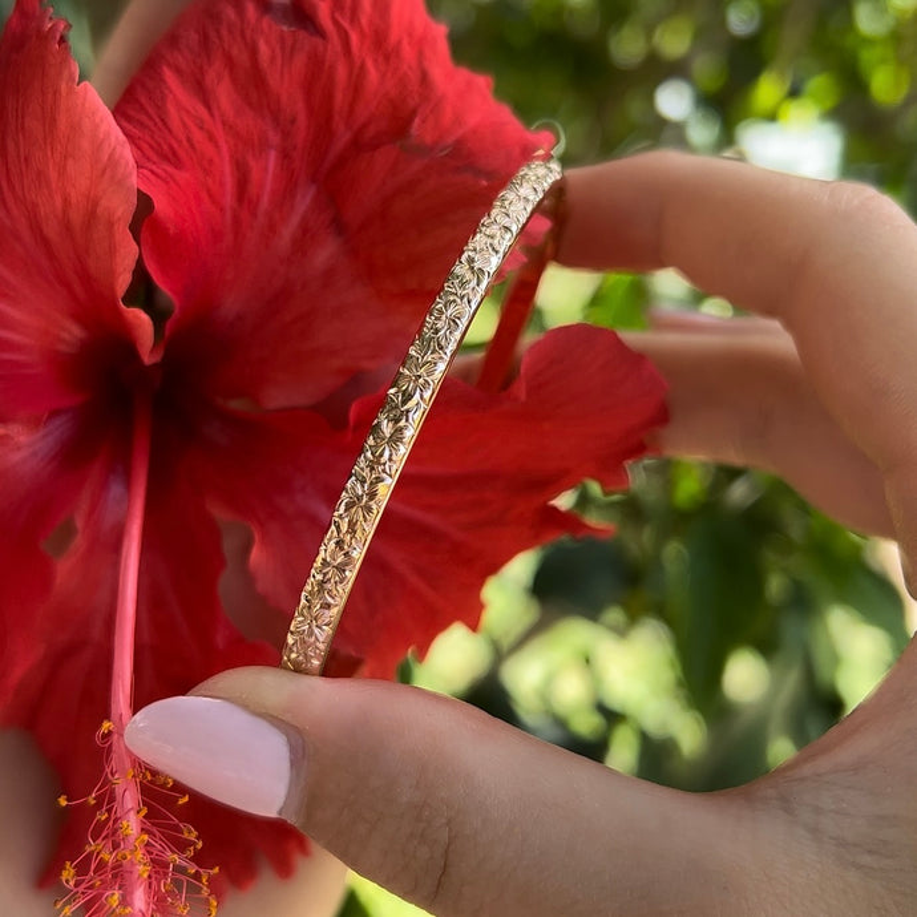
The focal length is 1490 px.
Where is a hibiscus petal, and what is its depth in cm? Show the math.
Pixel: (439, 485)
Endpoints: (251, 565), (662, 398)
Size in the image = sqrt((662 - 251)^2 + (565 - 398)^2) = 444 px
Actual size: about 5.4 cm
Depth = focal length * actual size / size in the image = 1490 * 5.4 / 444 = 18.1 cm
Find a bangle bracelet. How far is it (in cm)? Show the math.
Pixel: (408, 417)
Endpoints: (285, 665), (532, 162)
Size in the image = sqrt((532 - 285)^2 + (665 - 162)^2) = 560 px
Actual size: about 5.8 cm
Depth = focal length * actual size / size in the image = 1490 * 5.8 / 560 = 15.4 cm
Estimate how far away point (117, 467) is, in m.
0.185
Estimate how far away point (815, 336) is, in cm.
19.6
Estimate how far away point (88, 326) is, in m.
0.171
